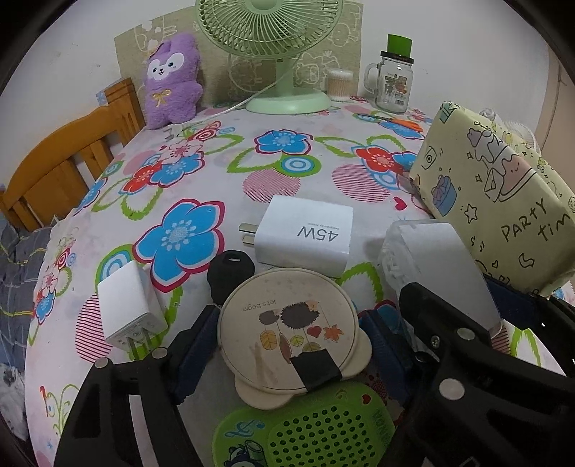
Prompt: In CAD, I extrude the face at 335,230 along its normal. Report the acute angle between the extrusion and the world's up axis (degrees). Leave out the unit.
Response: 1

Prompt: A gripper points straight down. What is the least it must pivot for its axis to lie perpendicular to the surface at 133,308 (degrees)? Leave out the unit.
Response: 2

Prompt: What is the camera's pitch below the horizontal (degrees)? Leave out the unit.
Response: 48

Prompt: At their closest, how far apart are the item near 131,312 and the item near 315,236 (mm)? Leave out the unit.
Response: 68

